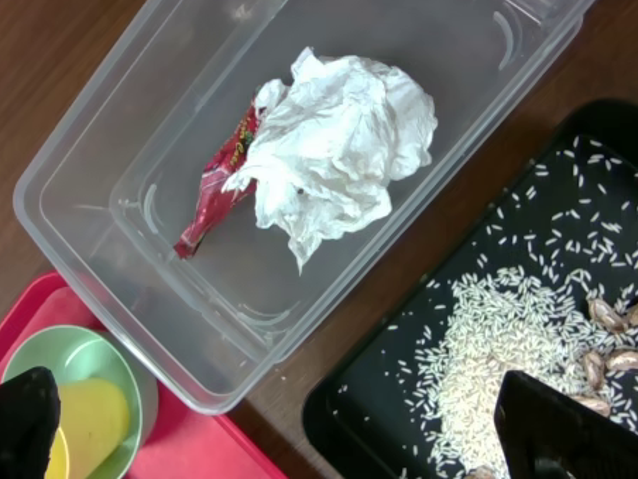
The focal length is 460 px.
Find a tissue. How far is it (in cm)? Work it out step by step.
Location: (342, 142)
Edges: (257, 216), (405, 73)
Span in pixels = √((405 − 257)² + (216 − 73)²) = 206 px
True span ≈ 13.2 cm
Depth = focal length × true span / span in pixels = 460 × 13.2 / 206 = 29.5 cm
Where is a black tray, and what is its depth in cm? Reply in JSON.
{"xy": [363, 434], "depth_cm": 31.2}
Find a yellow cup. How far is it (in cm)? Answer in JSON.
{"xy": [93, 423], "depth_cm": 29.9}
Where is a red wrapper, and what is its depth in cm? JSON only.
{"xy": [216, 202], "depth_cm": 32.8}
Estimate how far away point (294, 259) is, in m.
0.328
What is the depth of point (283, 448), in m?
0.327
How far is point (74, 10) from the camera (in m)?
0.398
